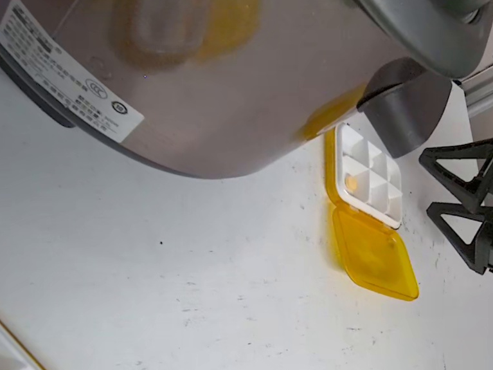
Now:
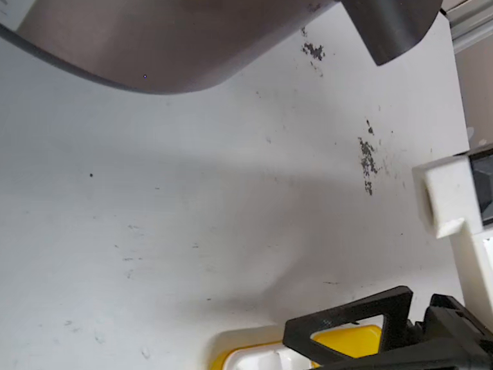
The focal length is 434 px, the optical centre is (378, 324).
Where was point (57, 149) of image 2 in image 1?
[137, 223]
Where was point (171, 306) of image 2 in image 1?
[218, 349]
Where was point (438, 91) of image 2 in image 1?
hidden
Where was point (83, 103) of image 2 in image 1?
[158, 186]
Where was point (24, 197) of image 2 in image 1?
[112, 262]
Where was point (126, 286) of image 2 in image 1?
[184, 333]
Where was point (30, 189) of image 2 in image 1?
[116, 256]
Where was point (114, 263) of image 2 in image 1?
[176, 314]
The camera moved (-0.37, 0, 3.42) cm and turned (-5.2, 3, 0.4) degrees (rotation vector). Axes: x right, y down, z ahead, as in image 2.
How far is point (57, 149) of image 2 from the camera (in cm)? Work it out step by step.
Same point in image 1: (137, 223)
Lens distortion: small, but non-square pixels can throw off triangulation
Estimated depth ~ 18.5 cm
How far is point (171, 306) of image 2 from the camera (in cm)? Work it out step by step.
Same point in image 1: (218, 349)
Lens distortion: small
Without the rotation = (218, 349) rotated by (5.2, -3, -0.4) degrees = (192, 311)
Disparity in x = 192 - 171 = 21 px
Pixels from centre = 192 - 378 = -186 px
Depth = (focal length * move right - pixels from centre * move ahead) / disparity = (434 * (-0.37) - (-186) * 3.42) / 21 = (-160.58 - (-636.12)) / 21 = 475.54 / 21 = 22.6 cm
